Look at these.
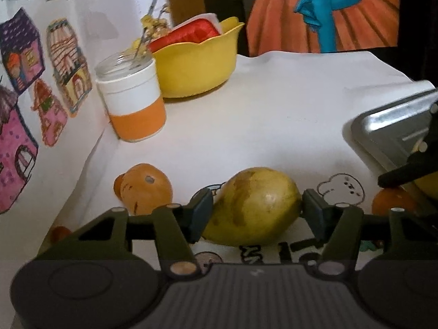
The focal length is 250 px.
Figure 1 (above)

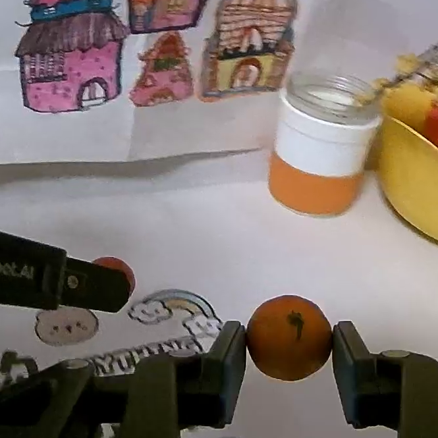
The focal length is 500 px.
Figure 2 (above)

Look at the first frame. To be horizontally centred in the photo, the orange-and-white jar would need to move right.
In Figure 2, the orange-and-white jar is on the right.
